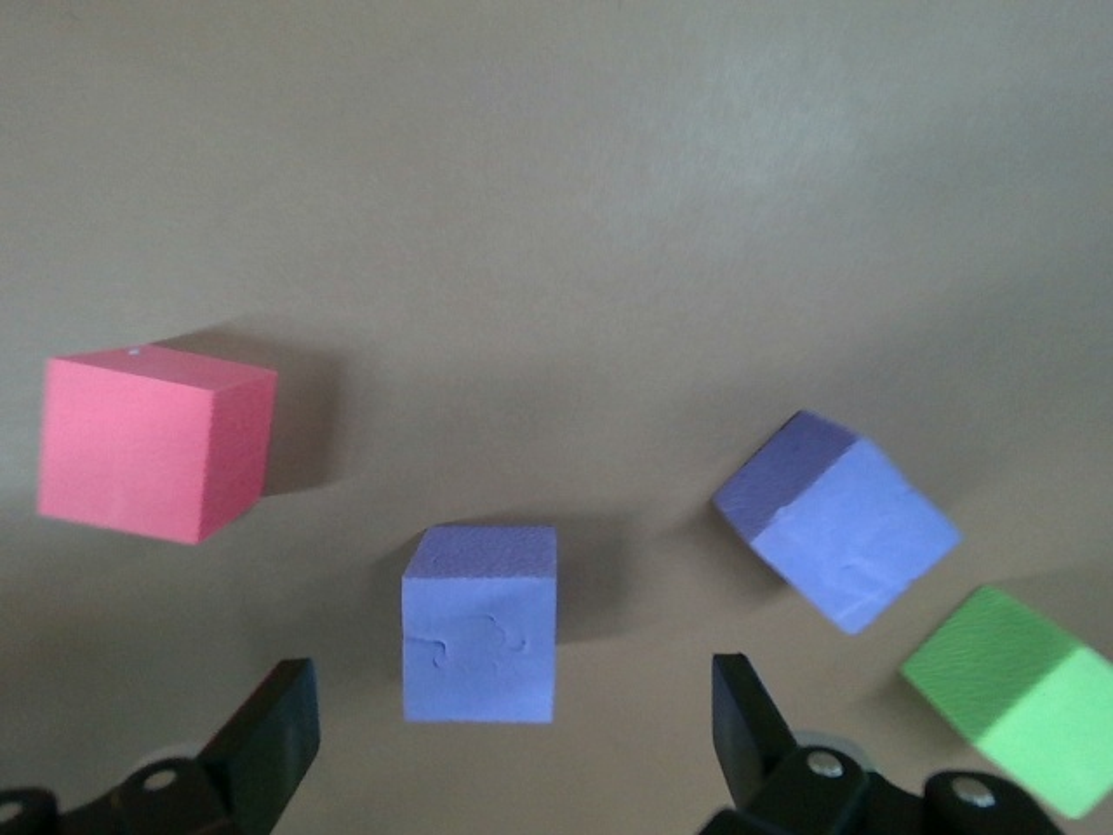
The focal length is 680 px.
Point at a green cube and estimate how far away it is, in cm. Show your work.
Pixel: (1026, 694)
Edge pixels: (984, 756), (1077, 639)
Size in the image = sqrt((1077 - 984)^2 + (756 - 639)^2) = 149 px
Actual size ≈ 6.0 cm
Distance from the camera = focal length * actual size / size in the image = 680 * 6.0 / 149 = 27.4 cm
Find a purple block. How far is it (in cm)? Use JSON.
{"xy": [482, 620], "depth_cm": 25.4}
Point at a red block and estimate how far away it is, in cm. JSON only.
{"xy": [157, 440], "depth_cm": 23.9}
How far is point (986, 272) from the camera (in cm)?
29.3
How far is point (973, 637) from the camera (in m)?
0.30
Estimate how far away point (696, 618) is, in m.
0.32
